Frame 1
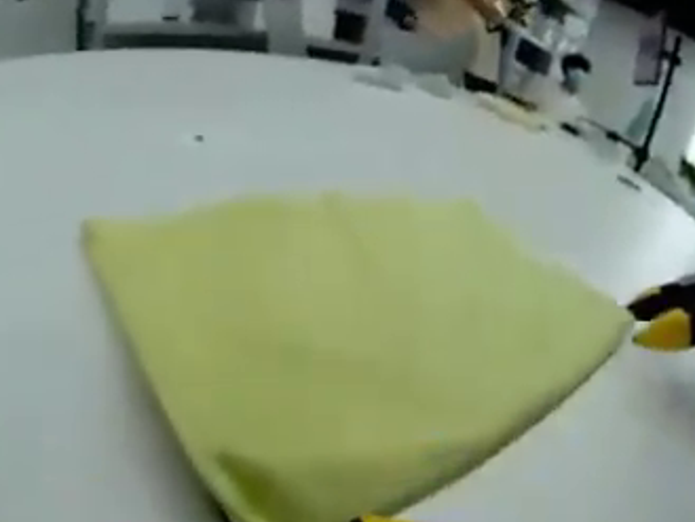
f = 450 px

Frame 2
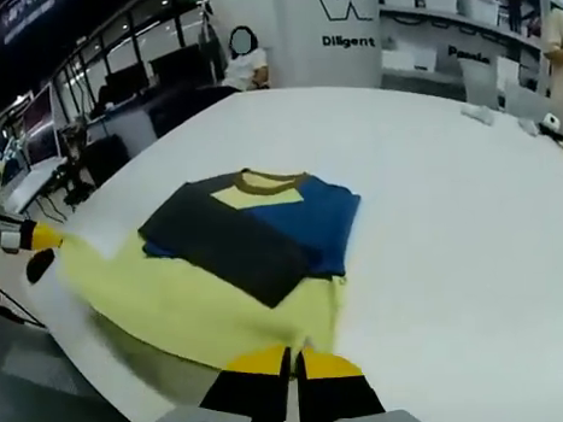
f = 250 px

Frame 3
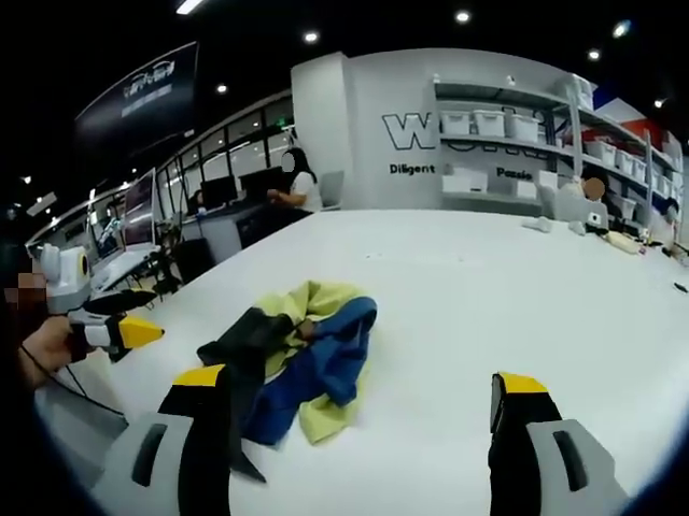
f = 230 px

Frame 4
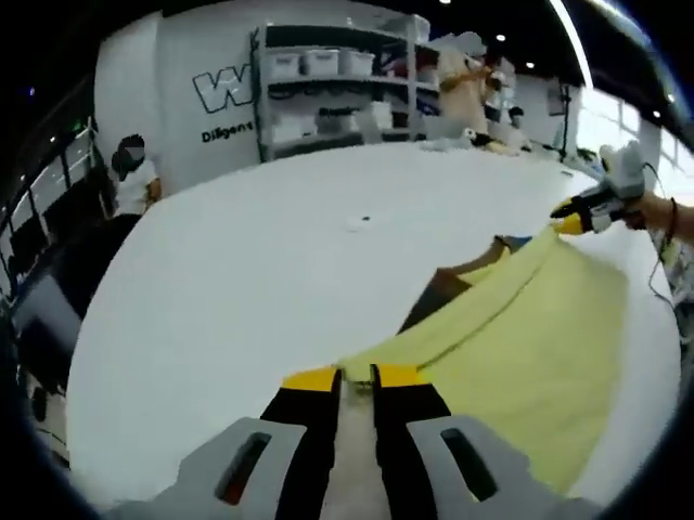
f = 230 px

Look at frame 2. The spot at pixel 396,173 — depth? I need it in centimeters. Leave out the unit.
42.2
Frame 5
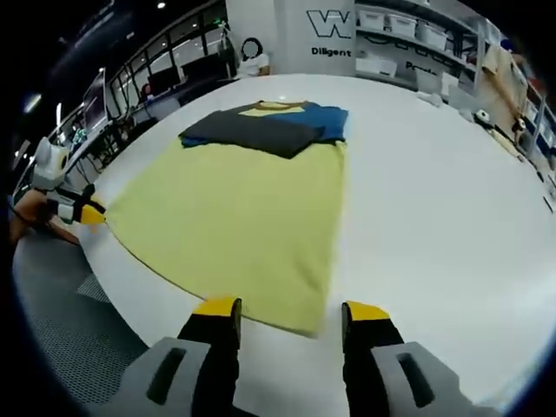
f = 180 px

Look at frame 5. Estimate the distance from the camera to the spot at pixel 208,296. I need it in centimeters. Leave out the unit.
12.6
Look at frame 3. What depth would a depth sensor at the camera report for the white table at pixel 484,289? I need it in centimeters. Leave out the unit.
37.6
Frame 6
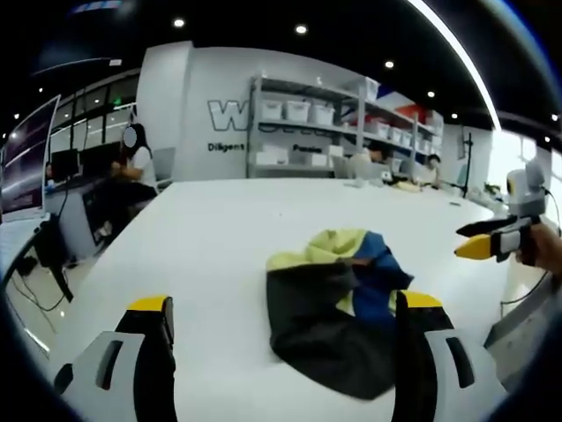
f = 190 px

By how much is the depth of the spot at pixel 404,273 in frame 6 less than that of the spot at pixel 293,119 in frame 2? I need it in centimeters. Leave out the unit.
47.3
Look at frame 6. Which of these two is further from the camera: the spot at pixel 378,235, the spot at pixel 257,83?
spot at pixel 257,83
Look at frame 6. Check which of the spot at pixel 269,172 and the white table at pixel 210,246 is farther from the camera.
spot at pixel 269,172
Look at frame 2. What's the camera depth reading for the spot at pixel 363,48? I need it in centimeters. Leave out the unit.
209.1
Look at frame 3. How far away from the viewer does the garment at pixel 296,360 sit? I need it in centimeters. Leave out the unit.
24.9
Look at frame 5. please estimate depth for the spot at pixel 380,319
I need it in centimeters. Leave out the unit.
7.7
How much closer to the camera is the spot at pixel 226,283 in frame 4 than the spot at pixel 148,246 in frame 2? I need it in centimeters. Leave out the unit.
13.8
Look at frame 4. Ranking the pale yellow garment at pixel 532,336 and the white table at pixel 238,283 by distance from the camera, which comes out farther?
white table
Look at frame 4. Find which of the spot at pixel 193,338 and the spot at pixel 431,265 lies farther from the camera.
spot at pixel 431,265
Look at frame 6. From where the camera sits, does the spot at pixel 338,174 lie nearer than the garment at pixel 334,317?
no
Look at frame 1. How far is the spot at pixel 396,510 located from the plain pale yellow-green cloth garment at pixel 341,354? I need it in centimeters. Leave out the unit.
7.9
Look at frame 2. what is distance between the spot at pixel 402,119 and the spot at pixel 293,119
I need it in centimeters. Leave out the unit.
31.0
